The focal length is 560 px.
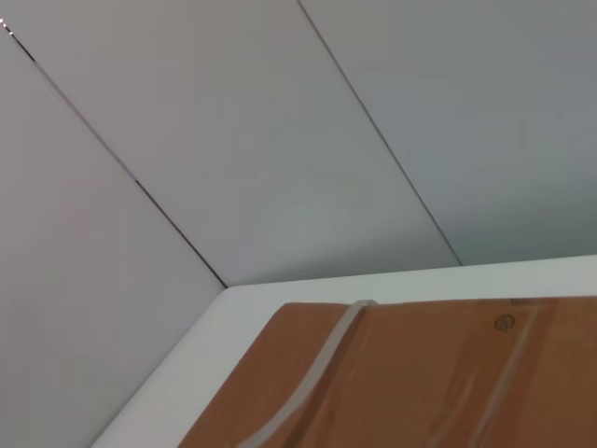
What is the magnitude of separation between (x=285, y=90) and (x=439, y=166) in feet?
0.630

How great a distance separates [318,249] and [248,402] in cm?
46.0

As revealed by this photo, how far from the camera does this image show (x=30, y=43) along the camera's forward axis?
0.725 meters

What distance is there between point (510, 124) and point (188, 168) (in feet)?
1.398

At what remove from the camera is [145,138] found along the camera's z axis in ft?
2.513

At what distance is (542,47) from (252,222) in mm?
450

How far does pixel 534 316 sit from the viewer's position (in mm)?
252

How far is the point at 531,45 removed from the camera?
0.473m

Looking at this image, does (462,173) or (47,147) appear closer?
(462,173)

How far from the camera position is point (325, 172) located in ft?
2.278

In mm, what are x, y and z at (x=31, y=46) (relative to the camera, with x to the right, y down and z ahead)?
(-347, -228, 725)

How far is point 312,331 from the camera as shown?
1.158 feet

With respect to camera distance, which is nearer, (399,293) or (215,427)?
(215,427)

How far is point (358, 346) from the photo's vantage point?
31.2cm

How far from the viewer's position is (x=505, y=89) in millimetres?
517

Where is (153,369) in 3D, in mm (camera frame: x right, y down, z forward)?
(-231, 220, 869)

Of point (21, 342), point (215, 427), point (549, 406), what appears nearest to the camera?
point (549, 406)

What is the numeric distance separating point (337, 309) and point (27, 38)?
593mm

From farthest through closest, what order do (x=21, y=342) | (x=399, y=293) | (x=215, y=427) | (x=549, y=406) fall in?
(x=21, y=342) > (x=399, y=293) > (x=215, y=427) > (x=549, y=406)

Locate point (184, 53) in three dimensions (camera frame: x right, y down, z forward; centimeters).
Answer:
(-13.9, -19.8, 65.6)

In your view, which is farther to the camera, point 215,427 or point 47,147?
point 47,147

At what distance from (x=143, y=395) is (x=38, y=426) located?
137mm

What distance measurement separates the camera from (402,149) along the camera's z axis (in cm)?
63.1
